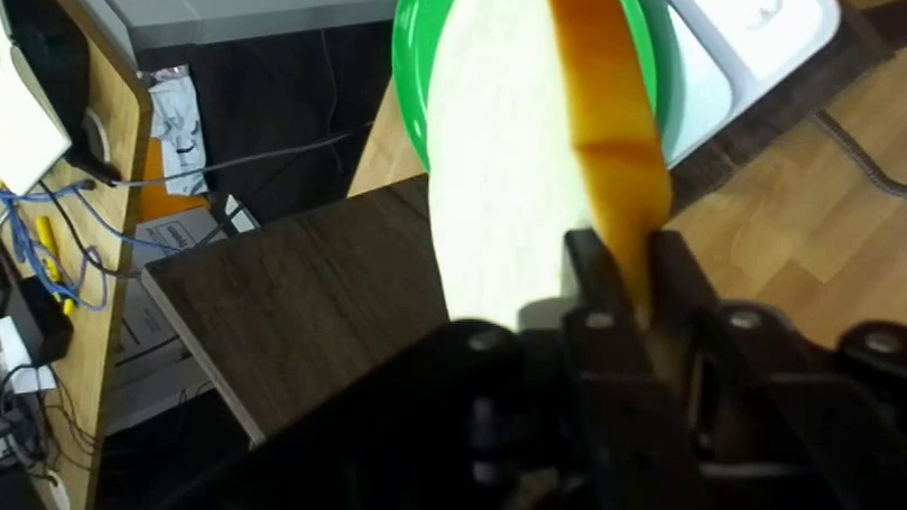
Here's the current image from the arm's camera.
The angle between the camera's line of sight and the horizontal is 38 degrees.
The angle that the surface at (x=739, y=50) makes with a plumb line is 83 degrees.
